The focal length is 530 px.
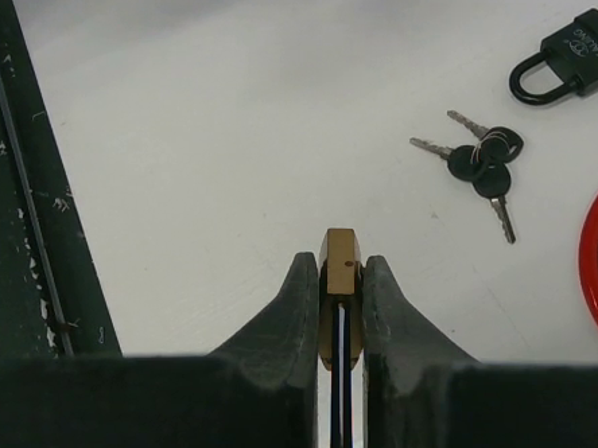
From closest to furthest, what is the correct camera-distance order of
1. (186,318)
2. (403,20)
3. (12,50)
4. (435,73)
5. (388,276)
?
(388,276) < (186,318) < (435,73) < (403,20) < (12,50)

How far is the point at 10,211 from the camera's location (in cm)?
45.5

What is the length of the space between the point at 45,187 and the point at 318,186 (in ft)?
0.790

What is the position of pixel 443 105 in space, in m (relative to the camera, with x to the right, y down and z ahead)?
(0.112, -0.092, 0.396)

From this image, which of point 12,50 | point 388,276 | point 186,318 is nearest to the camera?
point 388,276

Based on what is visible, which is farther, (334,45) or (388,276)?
(334,45)

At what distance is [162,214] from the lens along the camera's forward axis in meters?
0.420

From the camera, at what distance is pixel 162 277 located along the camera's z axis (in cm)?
39.8

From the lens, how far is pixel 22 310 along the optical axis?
1.359ft

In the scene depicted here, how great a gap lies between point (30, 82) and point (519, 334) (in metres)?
0.489

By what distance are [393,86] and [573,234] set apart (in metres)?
0.177

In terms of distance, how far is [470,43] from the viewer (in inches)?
16.28

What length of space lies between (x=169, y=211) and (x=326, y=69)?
17.3cm

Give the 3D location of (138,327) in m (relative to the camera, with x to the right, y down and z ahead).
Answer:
(-0.113, 0.073, 0.387)

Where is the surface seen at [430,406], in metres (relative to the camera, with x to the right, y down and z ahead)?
(0.011, 0.015, 0.044)

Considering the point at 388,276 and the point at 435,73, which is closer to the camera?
the point at 388,276

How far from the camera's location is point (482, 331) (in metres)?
0.325

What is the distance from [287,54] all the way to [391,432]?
16.86 inches

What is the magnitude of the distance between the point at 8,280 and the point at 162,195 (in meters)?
0.133

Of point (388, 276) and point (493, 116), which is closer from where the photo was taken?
point (388, 276)

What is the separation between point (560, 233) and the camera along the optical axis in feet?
1.104

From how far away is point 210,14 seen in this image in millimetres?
497

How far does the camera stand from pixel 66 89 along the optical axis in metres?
0.502
